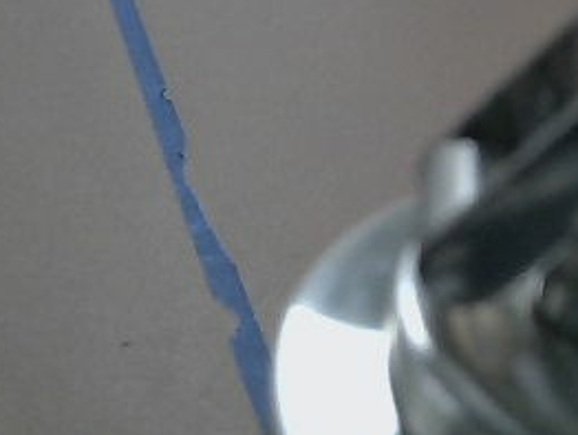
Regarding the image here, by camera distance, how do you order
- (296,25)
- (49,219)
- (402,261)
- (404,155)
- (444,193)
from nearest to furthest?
(444,193) → (402,261) → (49,219) → (404,155) → (296,25)

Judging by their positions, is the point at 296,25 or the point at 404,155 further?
the point at 296,25

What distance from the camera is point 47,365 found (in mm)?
294

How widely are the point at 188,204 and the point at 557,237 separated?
217 mm

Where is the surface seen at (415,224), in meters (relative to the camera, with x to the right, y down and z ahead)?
(0.023, 0.001, 0.187)

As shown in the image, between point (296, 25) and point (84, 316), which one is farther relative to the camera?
point (296, 25)

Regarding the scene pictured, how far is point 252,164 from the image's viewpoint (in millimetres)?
364

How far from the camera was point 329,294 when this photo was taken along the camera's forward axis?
0.606 feet

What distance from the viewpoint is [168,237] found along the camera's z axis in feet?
1.097

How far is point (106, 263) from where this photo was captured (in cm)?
32.5

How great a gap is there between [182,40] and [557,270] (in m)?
0.299

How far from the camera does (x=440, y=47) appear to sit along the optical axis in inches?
16.79

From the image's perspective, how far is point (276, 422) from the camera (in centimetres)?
17.2

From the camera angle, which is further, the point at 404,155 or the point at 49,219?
the point at 404,155

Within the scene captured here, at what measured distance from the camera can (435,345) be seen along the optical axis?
157 millimetres

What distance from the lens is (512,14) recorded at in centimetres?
44.9

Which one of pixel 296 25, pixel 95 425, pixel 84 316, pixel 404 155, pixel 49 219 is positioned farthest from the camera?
pixel 296 25

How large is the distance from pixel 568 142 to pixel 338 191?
0.221 metres

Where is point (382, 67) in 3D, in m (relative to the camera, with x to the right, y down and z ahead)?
(0.038, -0.061, 0.413)

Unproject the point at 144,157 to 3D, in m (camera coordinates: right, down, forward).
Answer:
(-0.051, -0.021, 0.366)

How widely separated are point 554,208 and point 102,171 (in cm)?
24.4

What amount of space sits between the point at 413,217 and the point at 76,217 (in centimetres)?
17.5

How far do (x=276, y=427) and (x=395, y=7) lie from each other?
313mm
